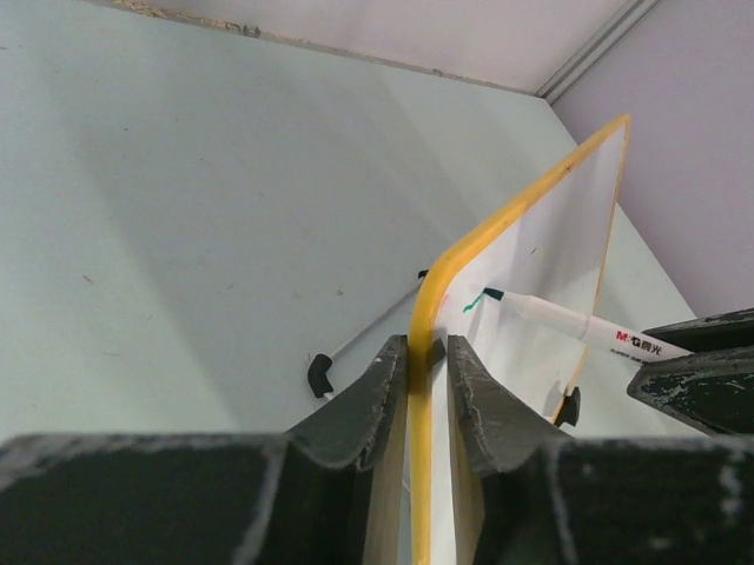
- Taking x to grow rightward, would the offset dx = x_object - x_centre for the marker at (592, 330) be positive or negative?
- Positive.
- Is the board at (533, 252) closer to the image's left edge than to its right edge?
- No.
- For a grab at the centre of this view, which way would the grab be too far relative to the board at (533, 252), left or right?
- Left.
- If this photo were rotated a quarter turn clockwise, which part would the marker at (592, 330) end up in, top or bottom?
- Bottom.
